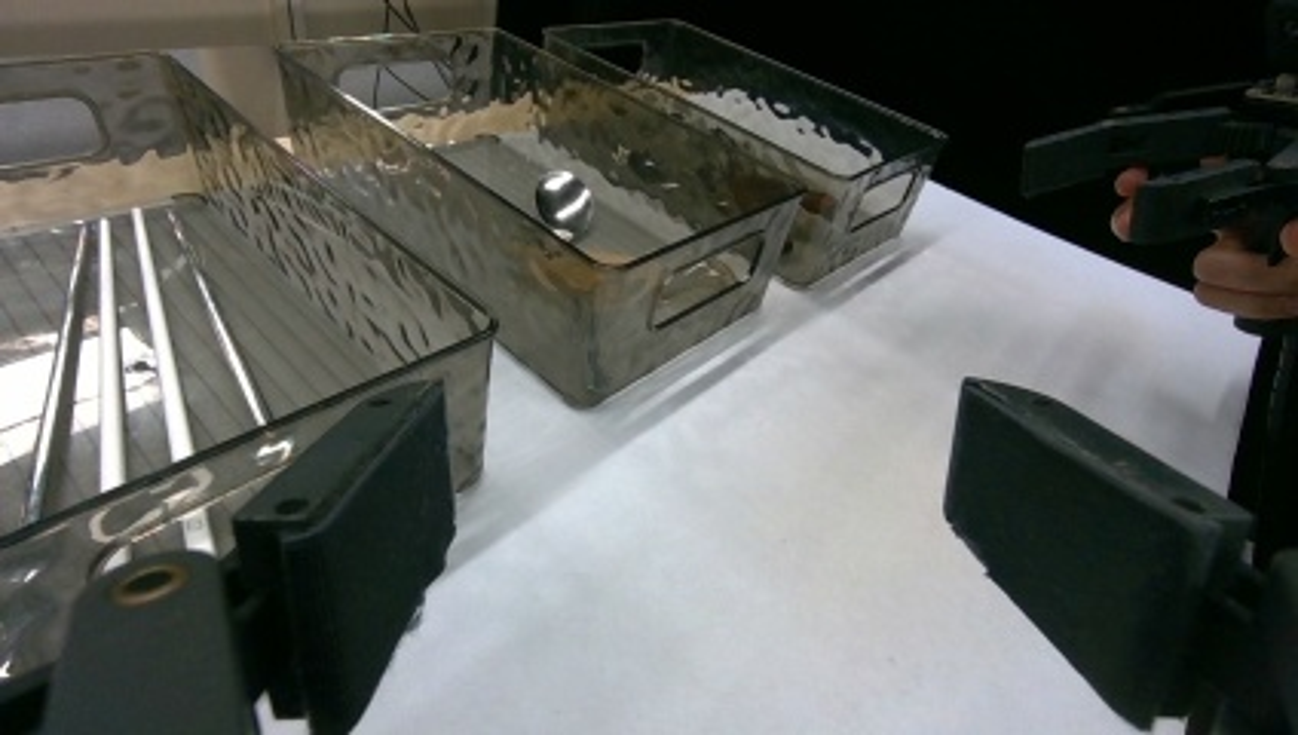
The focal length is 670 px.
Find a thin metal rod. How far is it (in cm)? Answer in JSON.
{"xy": [59, 393], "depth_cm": 24.6}
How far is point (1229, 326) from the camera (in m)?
0.50
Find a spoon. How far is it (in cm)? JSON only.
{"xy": [564, 203], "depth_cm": 39.6}
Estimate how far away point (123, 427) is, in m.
0.24
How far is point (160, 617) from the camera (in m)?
0.06
